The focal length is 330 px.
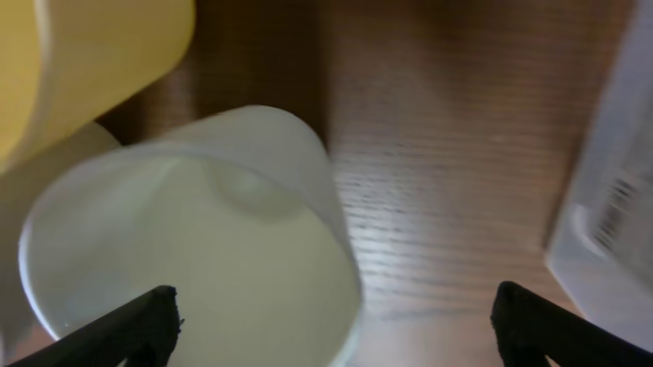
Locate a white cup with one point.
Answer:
(195, 245)

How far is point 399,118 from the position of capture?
0.461ft

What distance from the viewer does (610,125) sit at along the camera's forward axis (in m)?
0.138

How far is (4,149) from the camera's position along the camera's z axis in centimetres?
6.5

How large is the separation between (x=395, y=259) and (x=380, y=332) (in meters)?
0.055

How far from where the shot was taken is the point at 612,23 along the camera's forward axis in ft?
0.403

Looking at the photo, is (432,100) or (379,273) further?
(379,273)

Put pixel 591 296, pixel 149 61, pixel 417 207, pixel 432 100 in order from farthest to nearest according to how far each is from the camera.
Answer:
pixel 591 296 > pixel 417 207 > pixel 432 100 > pixel 149 61

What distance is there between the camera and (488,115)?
13.9 centimetres

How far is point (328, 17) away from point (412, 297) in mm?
146

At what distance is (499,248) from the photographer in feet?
0.550

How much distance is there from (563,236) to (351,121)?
0.397 ft

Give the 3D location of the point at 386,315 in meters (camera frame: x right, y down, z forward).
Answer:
(0.033, 0.075, 0.190)

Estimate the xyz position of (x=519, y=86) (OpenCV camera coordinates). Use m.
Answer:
(0.077, -0.040, 0.133)

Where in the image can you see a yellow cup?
(93,61)

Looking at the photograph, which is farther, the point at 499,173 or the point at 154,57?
the point at 499,173

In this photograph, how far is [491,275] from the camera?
175 millimetres

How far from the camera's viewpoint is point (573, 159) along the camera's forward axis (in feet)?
0.480

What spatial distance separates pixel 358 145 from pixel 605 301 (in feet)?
0.542
